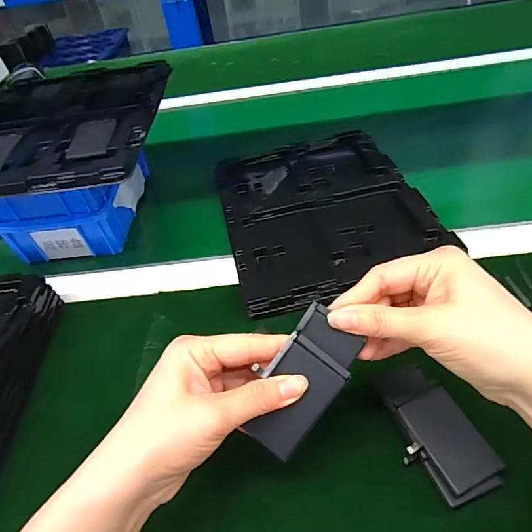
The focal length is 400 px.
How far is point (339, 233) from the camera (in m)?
0.457
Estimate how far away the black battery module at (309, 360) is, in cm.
24.2
